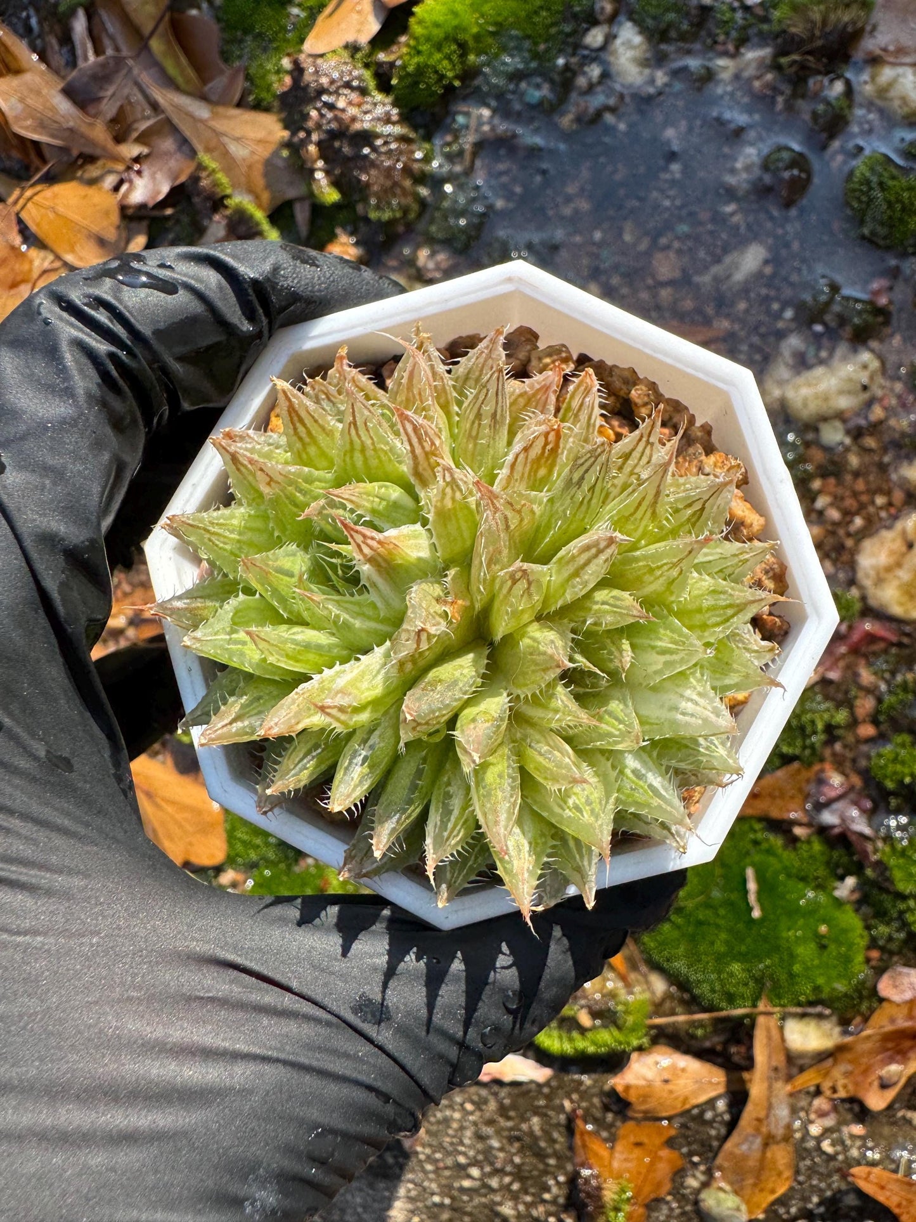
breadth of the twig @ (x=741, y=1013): 2mm
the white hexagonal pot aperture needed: 91mm
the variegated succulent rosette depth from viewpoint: 139mm
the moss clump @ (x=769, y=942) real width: 43mm
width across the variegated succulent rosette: 77mm
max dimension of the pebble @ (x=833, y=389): 20mm
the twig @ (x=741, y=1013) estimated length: 36mm
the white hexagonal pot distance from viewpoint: 169mm
